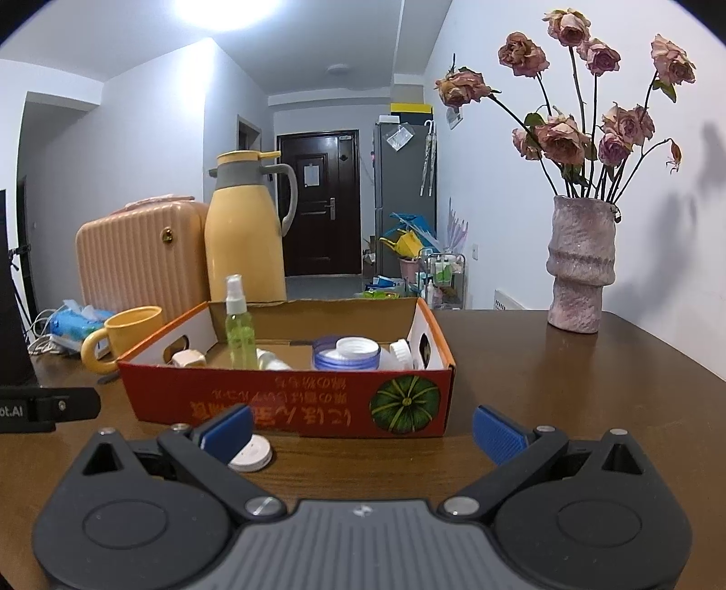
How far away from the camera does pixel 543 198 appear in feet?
3.307

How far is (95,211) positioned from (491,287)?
11.648 ft

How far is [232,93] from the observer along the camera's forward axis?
268.1 cm

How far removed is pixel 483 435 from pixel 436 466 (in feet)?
0.495

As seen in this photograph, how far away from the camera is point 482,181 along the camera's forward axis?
164.6 centimetres

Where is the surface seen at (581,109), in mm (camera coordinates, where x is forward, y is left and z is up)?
(378, -355, 356)

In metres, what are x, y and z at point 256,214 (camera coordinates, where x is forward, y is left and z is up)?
(0.515, 0.177, 0.186)

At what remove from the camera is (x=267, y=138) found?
4.006 m

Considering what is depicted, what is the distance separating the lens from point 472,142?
1.715m

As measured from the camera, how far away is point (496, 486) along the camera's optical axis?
63 millimetres

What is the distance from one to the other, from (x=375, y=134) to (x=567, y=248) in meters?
2.786

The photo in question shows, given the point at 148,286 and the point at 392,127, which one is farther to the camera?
the point at 392,127

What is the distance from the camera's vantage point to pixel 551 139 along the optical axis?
334 mm

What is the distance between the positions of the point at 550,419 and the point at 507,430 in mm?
249

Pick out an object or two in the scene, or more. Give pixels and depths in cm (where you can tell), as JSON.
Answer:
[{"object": "white round disc", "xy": [252, 452]}, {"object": "blue-rimmed jar", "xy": [347, 354], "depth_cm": 31.7}, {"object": "green spray bottle", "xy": [239, 325], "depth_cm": 35.6}, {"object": "red cardboard box", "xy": [291, 400], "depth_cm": 27.7}]

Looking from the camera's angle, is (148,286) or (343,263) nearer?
(148,286)

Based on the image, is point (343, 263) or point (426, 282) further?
point (343, 263)

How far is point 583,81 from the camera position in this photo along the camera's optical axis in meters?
0.587
